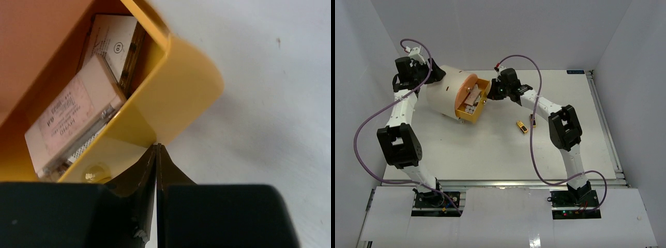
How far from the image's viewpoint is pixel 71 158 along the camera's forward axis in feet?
0.623

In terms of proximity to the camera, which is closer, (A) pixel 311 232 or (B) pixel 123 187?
(B) pixel 123 187

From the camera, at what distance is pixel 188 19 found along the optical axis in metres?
0.269

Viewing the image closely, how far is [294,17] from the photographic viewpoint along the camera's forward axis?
0.210 m

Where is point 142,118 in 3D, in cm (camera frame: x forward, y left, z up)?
(13.2, 1.5, 0.6)

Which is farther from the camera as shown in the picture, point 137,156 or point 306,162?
point 306,162

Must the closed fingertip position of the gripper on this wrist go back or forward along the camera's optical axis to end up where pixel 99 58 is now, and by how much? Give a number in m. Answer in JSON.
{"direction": "forward", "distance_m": 0.037}

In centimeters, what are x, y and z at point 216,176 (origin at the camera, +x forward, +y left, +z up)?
(24.4, -6.1, -6.0)

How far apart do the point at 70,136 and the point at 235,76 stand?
7.44 inches

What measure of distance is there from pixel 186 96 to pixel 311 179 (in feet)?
0.514

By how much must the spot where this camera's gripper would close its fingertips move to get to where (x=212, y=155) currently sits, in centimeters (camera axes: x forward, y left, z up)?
(9.7, -6.4, -1.8)

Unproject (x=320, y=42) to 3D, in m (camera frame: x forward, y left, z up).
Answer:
(0.199, -0.153, 0.084)

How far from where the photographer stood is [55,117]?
19.7cm

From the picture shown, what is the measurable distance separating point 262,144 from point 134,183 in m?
0.184

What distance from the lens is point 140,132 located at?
142 millimetres

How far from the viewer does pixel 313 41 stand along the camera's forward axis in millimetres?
201

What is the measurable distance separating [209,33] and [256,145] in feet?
0.488

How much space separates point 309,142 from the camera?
0.196 meters

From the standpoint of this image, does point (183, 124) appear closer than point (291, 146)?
Yes

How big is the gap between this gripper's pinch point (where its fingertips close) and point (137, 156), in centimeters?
2.3

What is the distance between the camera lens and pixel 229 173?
236mm

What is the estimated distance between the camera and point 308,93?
0.202 meters

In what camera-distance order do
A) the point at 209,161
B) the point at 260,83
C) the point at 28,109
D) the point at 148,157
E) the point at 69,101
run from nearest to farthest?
the point at 148,157
the point at 69,101
the point at 260,83
the point at 209,161
the point at 28,109

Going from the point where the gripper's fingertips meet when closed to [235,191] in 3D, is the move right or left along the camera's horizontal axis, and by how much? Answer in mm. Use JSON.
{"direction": "right", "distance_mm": 18}

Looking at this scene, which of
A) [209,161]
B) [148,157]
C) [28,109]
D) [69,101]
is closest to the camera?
[148,157]

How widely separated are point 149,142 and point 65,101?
98 mm

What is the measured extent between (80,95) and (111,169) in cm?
7.7
